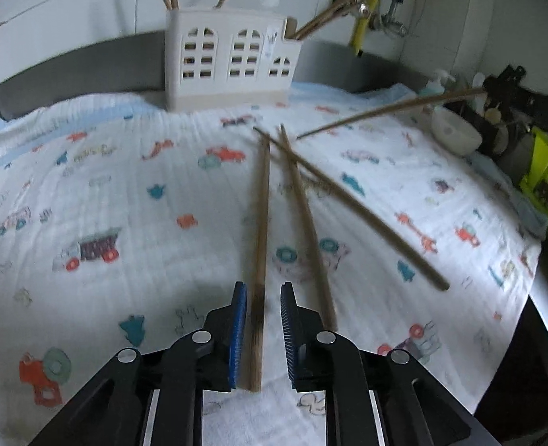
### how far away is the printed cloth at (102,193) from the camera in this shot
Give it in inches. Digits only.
6.5

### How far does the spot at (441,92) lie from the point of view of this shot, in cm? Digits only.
41.5

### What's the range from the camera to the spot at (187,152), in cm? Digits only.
21.9

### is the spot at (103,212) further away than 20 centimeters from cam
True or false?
False

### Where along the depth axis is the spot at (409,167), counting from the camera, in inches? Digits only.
11.1

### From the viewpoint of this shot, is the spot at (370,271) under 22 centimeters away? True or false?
True

